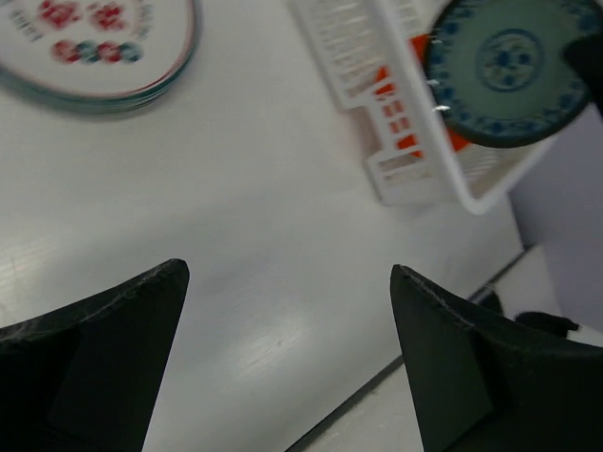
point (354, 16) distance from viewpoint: 16 in
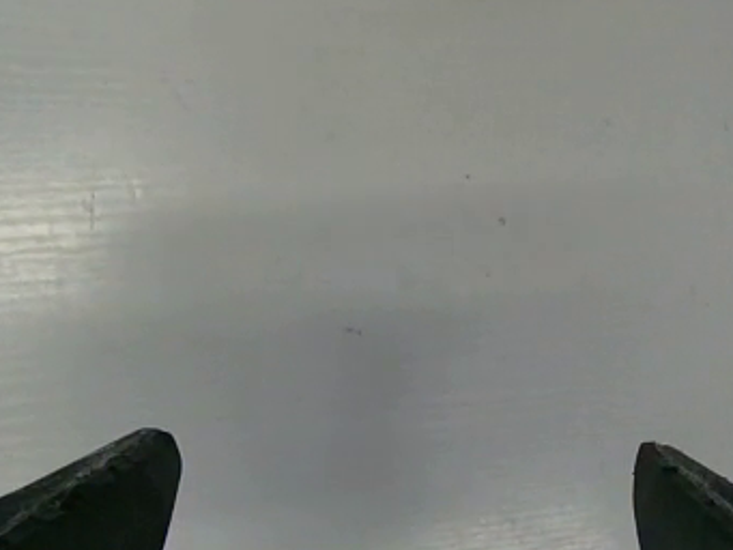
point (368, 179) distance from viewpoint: 13 in
